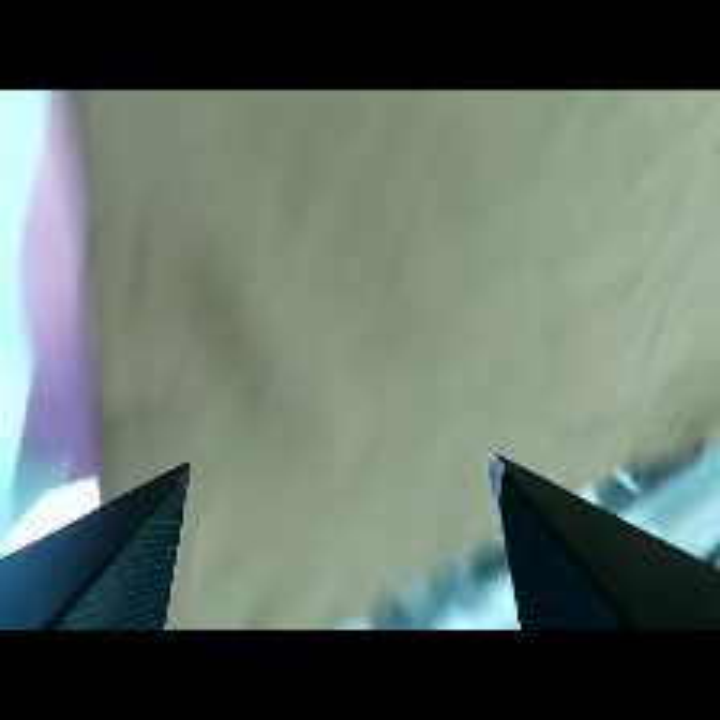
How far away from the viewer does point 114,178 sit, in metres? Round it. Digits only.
0.19
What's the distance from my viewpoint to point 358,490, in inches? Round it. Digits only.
12
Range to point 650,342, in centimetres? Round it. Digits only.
44
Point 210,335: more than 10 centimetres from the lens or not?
Yes.
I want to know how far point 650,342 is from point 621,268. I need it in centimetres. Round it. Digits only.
8
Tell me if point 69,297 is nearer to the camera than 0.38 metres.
Yes.
